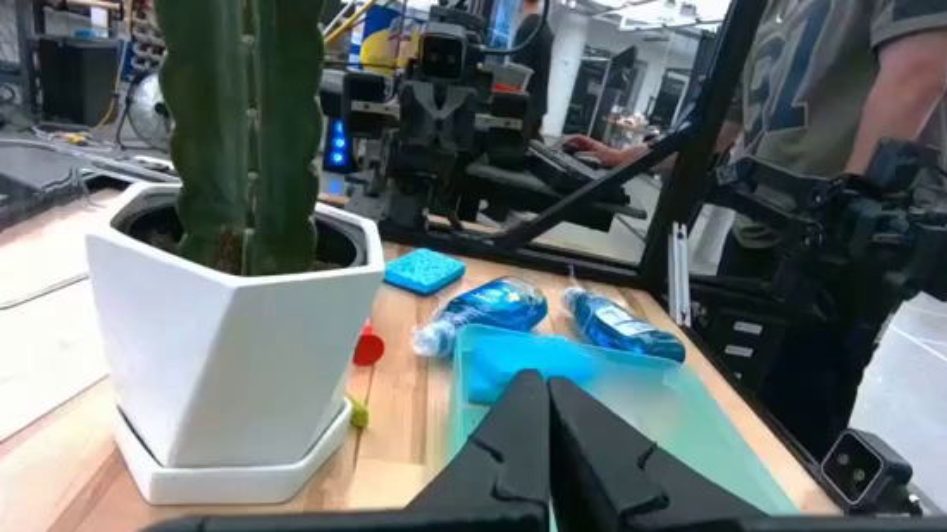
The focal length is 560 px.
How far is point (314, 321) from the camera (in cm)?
28.2
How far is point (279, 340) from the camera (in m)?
0.27
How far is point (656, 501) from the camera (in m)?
0.06
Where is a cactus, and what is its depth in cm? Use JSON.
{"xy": [241, 31], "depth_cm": 22.2}
